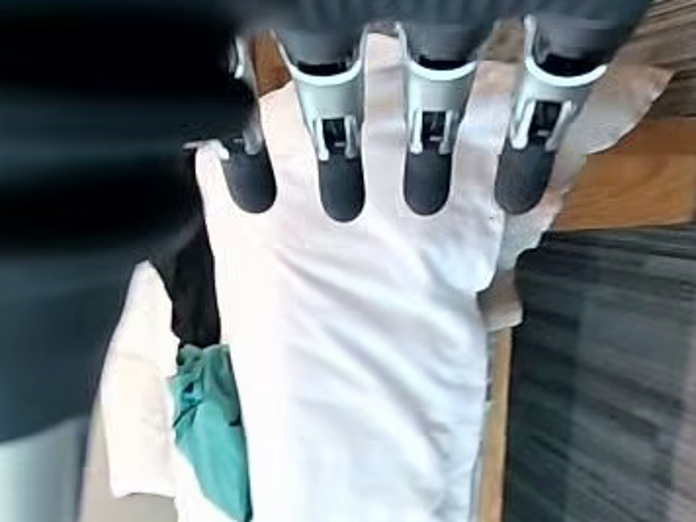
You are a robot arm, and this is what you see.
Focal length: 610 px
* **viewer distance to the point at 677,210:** 83.9 cm
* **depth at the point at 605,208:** 79.1 cm
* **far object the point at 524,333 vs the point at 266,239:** the point at 524,333
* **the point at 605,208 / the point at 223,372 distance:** 52.5 cm
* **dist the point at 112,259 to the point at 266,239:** 57.9 cm
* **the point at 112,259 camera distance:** 6.8 cm
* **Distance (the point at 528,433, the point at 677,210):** 54.9 cm
